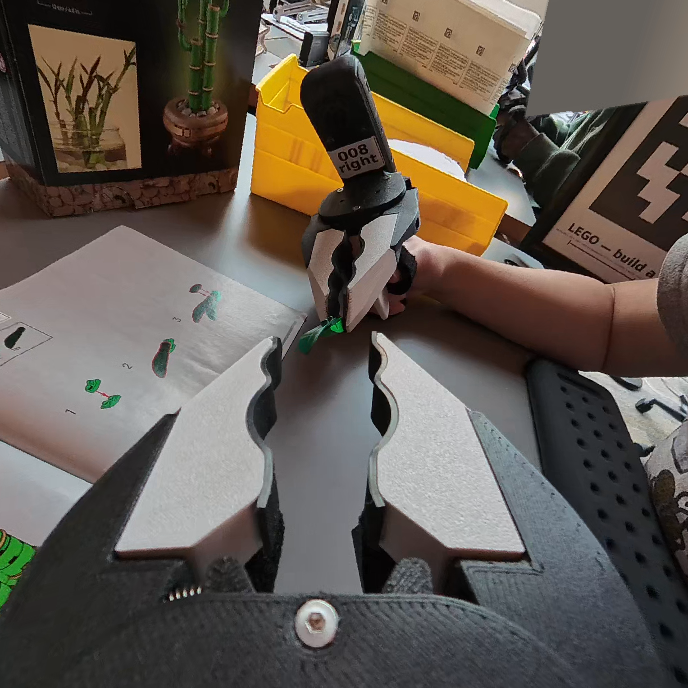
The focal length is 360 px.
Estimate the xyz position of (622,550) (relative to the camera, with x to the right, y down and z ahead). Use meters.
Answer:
(0.187, 0.141, 0.245)

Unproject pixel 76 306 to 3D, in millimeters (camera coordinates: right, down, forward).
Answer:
(-180, -24, 236)

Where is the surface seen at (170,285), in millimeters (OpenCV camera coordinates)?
(-138, -45, 284)

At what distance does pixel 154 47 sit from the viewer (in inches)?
10.69

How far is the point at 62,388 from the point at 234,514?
0.604 feet

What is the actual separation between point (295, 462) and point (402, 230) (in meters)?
0.170

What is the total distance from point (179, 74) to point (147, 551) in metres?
0.355

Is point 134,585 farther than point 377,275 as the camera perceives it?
No

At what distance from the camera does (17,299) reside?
0.223 m

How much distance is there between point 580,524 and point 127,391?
0.730 feet

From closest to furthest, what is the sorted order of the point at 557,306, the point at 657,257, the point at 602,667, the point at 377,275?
the point at 602,667 < the point at 377,275 < the point at 557,306 < the point at 657,257

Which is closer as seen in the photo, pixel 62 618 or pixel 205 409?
pixel 62 618

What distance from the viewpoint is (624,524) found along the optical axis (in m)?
0.264

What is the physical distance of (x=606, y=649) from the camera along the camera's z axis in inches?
1.94

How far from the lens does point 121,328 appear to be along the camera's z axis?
23.8 cm

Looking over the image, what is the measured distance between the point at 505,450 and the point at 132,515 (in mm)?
79

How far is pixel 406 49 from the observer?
0.644 m

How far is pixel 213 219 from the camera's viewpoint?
36.6 centimetres

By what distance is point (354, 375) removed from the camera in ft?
0.967

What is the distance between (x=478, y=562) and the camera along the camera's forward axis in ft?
0.197

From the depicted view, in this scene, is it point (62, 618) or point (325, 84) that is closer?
point (62, 618)

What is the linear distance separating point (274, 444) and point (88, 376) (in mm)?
116

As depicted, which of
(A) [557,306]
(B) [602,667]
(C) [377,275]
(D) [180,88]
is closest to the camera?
(B) [602,667]
